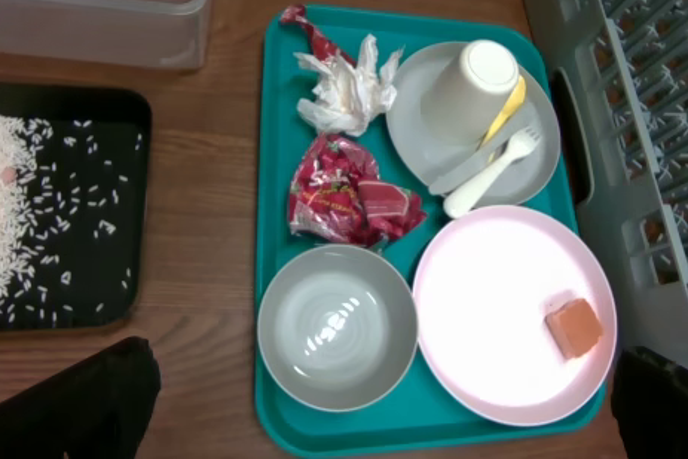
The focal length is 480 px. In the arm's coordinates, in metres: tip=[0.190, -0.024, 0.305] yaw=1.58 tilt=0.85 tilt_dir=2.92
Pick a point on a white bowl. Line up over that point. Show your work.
White bowl: pixel (336, 326)
Where the gripper would land: (285, 374)
Offset right in the image ~ 0.039 m
Offset up in the image ~ 0.038 m
Image right, in the arm's axes = (cos(yaw), sin(yaw)) = (cos(1.58), sin(1.58)) = (-0.009, 1.000)
Image up, in the arm's axes = (-sin(yaw), cos(yaw)) = (-1.000, -0.009)
Move = offset right * image right + offset up * image up = 0.039 * (-0.009, 1.000) + 0.038 * (-1.000, -0.009) = (-0.038, 0.039) m
Goal = tip + move = (0.190, -0.024) + (-0.038, 0.039) = (0.152, 0.015) m
Length of the move = sqrt((-0.038)**2 + 0.039**2) = 0.054 m
Lined up already (within 0.02 m)? 0.054 >= 0.02, so no
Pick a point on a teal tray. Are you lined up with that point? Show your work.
Teal tray: pixel (419, 419)
Where the gripper would land: (285, 374)
Offset right in the image ~ 0.112 m
Offset up in the image ~ -0.033 m
Image right, in the arm's axes = (cos(yaw), sin(yaw)) = (cos(1.58), sin(1.58)) = (-0.009, 1.000)
Image up, in the arm's axes = (-sin(yaw), cos(yaw)) = (-1.000, -0.009)
Move = offset right * image right + offset up * image up = 0.112 * (-0.009, 1.000) + (-0.033) * (-1.000, -0.009) = (0.032, 0.112) m
Goal = tip + move = (0.190, -0.024) + (0.032, 0.112) = (0.222, 0.088) m
Length of the move = sqrt(0.032**2 + 0.112**2) = 0.116 m
Lined up (within 0.02 m)? 0.116 >= 0.02, so no
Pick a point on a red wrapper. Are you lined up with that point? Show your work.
Red wrapper: pixel (357, 211)
Where the gripper would land: (285, 374)
Offset right in the image ~ 0.050 m
Offset up in the image ~ 0.132 m
Image right, in the arm's axes = (cos(yaw), sin(yaw)) = (cos(1.58), sin(1.58)) = (-0.009, 1.000)
Image up, in the arm's axes = (-sin(yaw), cos(yaw)) = (-1.000, -0.009)
Move = offset right * image right + offset up * image up = 0.050 * (-0.009, 1.000) + 0.132 * (-1.000, -0.009) = (-0.132, 0.049) m
Goal = tip + move = (0.190, -0.024) + (-0.132, 0.049) = (0.058, 0.025) m
Length of the move = sqrt((-0.132)**2 + 0.049**2) = 0.141 m
Lined up (within 0.02 m)? 0.141 >= 0.02, so no
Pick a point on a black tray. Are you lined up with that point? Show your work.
Black tray: pixel (98, 259)
Where the gripper would land: (285, 374)
Offset right in the image ~ -0.147 m
Offset up in the image ~ 0.081 m
Image right, in the arm's axes = (cos(yaw), sin(yaw)) = (cos(1.58), sin(1.58)) = (-0.009, 1.000)
Image up, in the arm's axes = (-sin(yaw), cos(yaw)) = (-1.000, -0.009)
Move = offset right * image right + offset up * image up = -0.147 * (-0.009, 1.000) + 0.081 * (-1.000, -0.009) = (-0.080, -0.148) m
Goal = tip + move = (0.190, -0.024) + (-0.080, -0.148) = (0.110, -0.172) m
Length of the move = sqrt((-0.080)**2 + (-0.148)**2) = 0.168 m
Lined up (within 0.02 m)? 0.168 >= 0.02, so no
